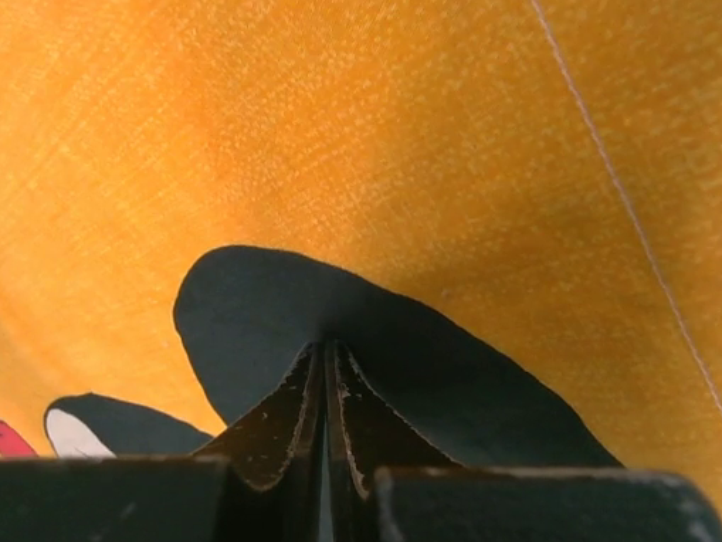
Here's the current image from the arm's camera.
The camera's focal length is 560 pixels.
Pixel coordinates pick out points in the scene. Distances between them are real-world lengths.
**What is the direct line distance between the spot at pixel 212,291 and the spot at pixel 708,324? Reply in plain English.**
As the crow flies, the spot at pixel 212,291 to the spot at pixel 708,324 is 11.2 centimeters.

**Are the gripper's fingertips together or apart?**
The gripper's fingertips appear to be together.

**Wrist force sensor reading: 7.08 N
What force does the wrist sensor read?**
The wrist sensor reads 7.08 N.

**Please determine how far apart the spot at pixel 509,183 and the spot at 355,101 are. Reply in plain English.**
distance from the spot at pixel 509,183 to the spot at 355,101 is roughly 3.0 centimeters

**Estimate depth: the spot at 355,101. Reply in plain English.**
The spot at 355,101 lies at roughly 9.8 centimeters from the camera.

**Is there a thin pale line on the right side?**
Yes, a thin pale line runs down the right side.

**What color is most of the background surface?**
Most of the background surface is orange.

